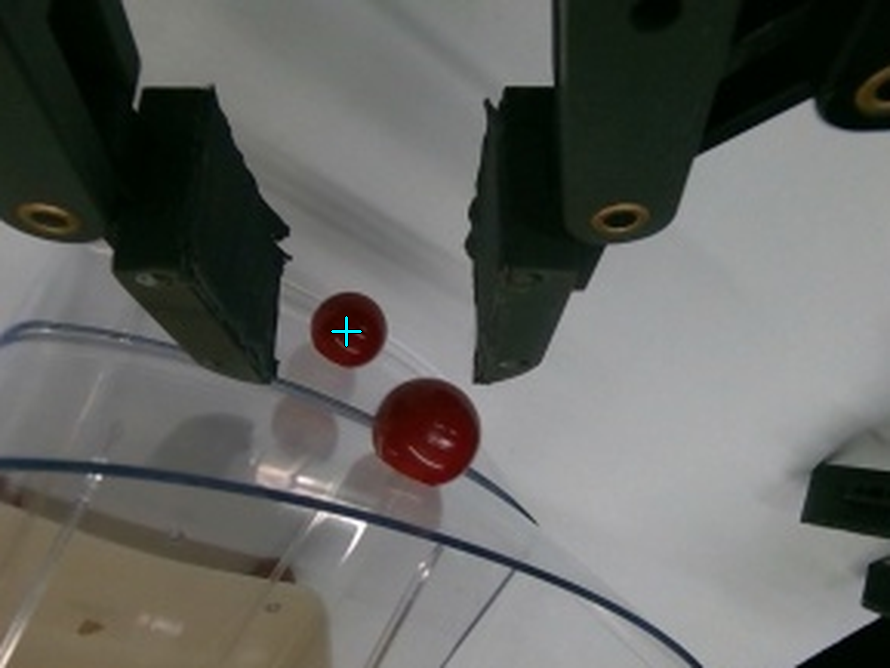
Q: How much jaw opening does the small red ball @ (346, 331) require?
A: 1.7cm
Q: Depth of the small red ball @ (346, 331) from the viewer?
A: 15.0cm
